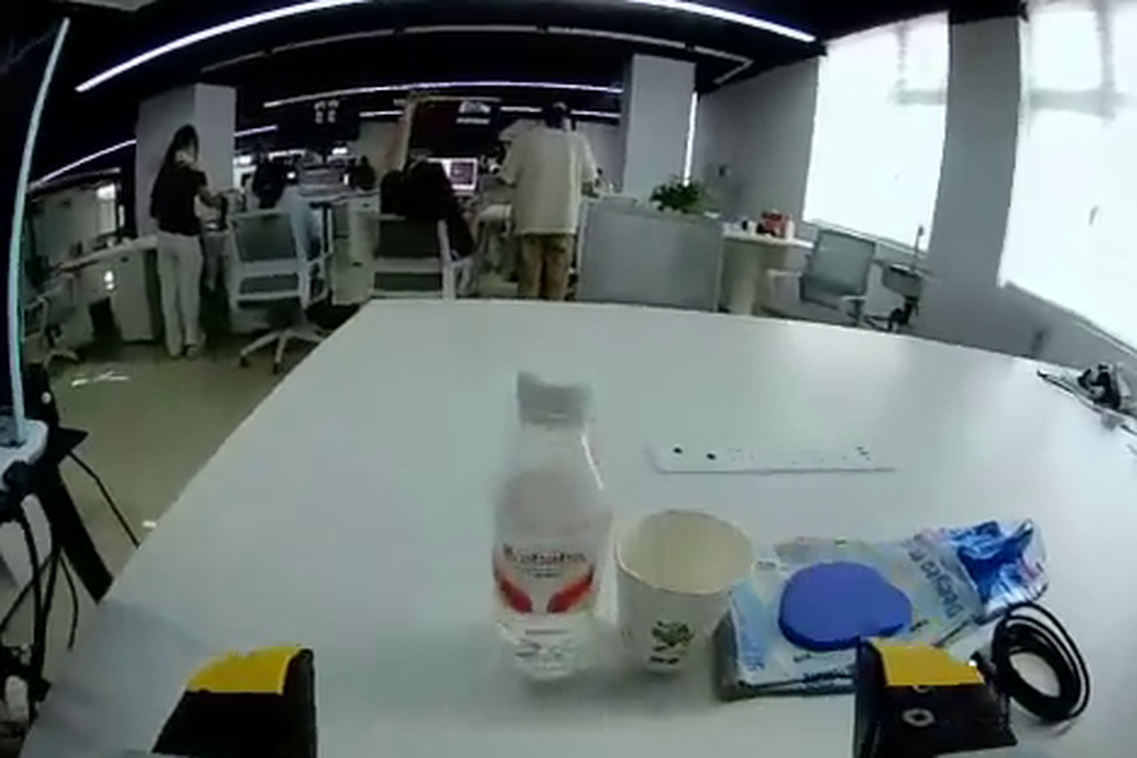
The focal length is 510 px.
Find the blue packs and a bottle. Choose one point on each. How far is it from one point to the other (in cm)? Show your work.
Blue packs: pixel (863, 601), depth: about 31.1 cm
Bottle: pixel (550, 533), depth: about 21.2 cm
Difference across the image: about 22.6 cm
Depth difference = 31.1 - 21.2 = 9.9 cm
Total distance = sqrt(difference across the image^2 + depth difference^2) = sqrt(22.6^2 + 9.9^2) = 24.7 cm
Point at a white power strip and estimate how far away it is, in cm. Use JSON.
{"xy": [768, 455], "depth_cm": 51.5}
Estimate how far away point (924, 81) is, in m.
2.30
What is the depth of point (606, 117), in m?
5.22
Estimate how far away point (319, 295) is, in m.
2.68
